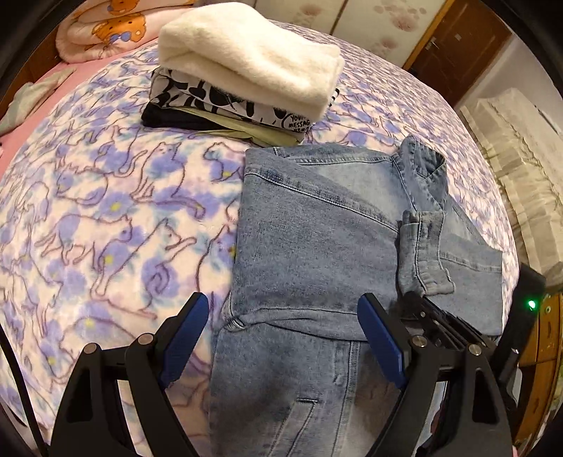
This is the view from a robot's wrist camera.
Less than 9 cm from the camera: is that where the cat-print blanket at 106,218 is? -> no
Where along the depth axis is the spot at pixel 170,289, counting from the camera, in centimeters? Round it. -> about 19 cm
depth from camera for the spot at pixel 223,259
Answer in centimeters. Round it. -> about 22 cm
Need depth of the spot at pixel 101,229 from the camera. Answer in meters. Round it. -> about 0.19 m
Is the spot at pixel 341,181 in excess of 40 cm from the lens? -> no
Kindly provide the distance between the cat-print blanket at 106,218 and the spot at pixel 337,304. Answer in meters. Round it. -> about 0.28 m
